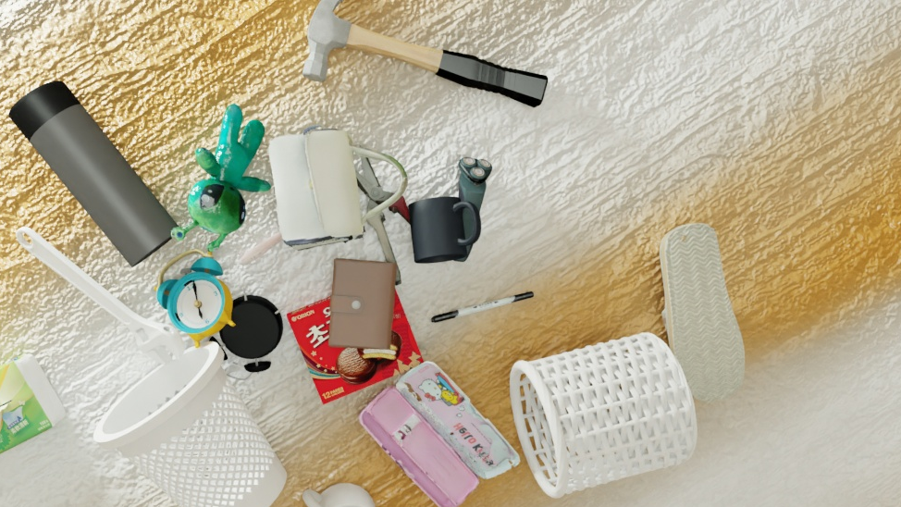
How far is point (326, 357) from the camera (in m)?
1.165
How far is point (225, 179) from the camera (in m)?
1.079
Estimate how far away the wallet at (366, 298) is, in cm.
115.0
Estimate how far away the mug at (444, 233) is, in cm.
112.6
